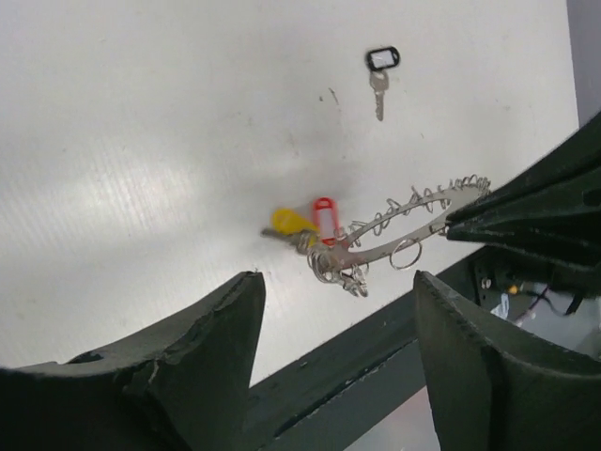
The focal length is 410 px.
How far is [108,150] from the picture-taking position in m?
0.29

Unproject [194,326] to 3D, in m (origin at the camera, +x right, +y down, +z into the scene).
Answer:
(-0.023, 0.023, 0.093)

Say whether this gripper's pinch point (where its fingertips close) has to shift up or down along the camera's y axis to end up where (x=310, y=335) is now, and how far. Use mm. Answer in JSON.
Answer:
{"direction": "down", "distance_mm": 83}

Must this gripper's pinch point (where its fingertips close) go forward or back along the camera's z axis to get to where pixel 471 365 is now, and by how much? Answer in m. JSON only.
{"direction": "back", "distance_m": 0.069}

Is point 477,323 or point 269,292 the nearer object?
point 477,323

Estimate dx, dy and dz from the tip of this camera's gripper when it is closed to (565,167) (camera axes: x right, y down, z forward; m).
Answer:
(0.097, -0.044, 0.011)

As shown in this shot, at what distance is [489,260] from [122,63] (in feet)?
1.52

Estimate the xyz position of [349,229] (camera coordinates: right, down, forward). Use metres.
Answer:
(0.048, 0.004, 0.388)

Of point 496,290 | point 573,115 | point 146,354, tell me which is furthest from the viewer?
point 573,115

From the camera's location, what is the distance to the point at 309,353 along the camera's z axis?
1.261 ft

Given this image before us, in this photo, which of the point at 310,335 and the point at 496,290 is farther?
the point at 496,290

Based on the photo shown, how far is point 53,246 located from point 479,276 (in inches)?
18.05

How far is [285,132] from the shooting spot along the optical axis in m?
0.35

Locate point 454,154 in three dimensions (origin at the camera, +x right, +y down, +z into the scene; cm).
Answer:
(17.8, -8.2, 45.7)

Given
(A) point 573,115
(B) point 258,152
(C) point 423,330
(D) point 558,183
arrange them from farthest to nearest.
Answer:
1. (A) point 573,115
2. (B) point 258,152
3. (D) point 558,183
4. (C) point 423,330

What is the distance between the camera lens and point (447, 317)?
9.8 centimetres

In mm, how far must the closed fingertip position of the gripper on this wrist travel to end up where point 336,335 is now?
266

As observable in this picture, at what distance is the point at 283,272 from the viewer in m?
0.36

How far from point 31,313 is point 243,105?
0.682 ft

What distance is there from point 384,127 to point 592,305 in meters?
0.57

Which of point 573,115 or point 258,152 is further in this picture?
point 573,115

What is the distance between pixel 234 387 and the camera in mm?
112

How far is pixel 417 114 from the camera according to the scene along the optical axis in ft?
1.40

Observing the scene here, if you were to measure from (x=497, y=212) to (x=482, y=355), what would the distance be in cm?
12.9

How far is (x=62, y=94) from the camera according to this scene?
279 mm

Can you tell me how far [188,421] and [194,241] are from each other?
0.828 feet

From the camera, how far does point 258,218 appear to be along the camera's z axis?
348 mm
